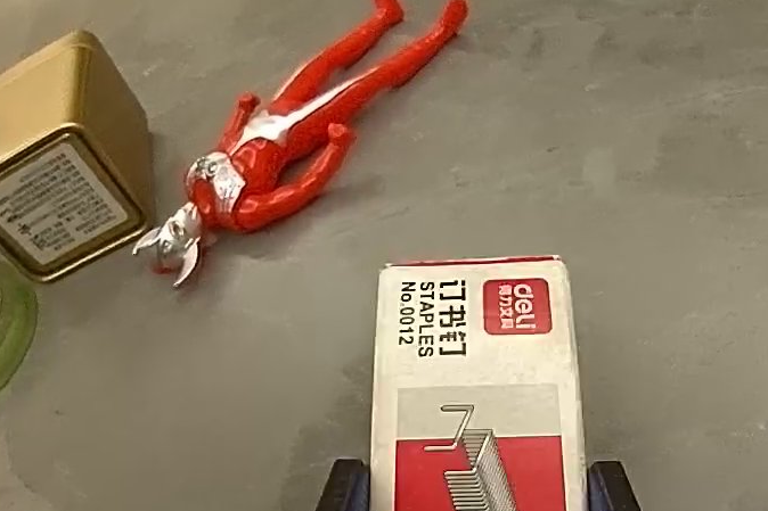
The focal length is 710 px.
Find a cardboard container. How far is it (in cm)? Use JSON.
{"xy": [476, 379], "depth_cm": 12.5}
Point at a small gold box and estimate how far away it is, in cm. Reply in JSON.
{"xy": [58, 132], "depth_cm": 15.4}
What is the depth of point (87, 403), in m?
0.165
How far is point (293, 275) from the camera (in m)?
0.174
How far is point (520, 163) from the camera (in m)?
0.181
